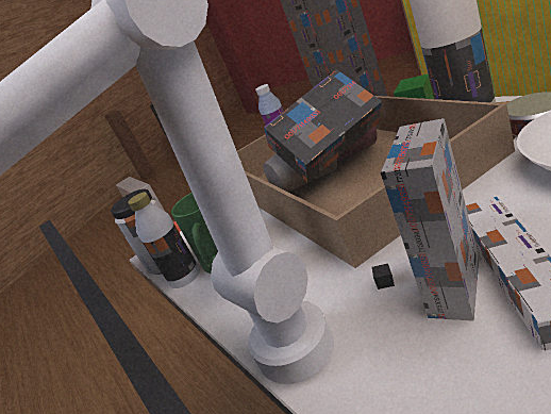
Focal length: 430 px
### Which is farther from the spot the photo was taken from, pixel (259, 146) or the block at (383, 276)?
That would be pixel (259, 146).

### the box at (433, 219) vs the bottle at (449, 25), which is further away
The bottle is further away.

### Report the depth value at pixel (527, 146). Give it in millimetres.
The depth is 584 mm.

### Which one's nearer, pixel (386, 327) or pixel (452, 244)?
Closer: pixel (452, 244)

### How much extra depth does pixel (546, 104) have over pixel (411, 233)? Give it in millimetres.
Around 241 mm deeper.

